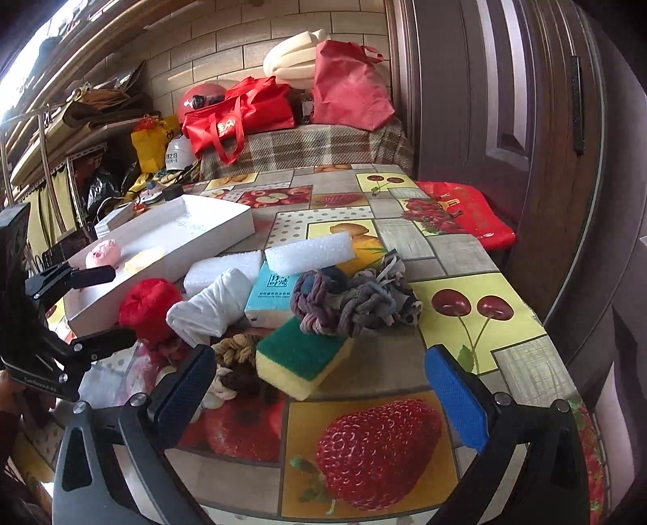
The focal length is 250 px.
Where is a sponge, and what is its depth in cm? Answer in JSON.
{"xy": [301, 358], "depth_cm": 14.1}
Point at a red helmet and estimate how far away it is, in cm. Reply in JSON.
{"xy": [198, 99], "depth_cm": 72.2}
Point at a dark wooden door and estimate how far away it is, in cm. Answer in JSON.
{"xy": [485, 101], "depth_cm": 48.3}
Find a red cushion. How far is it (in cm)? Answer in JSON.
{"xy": [464, 214], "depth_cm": 59.4}
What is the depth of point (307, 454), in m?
0.122
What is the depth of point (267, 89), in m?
0.648
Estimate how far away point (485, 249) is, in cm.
50.0
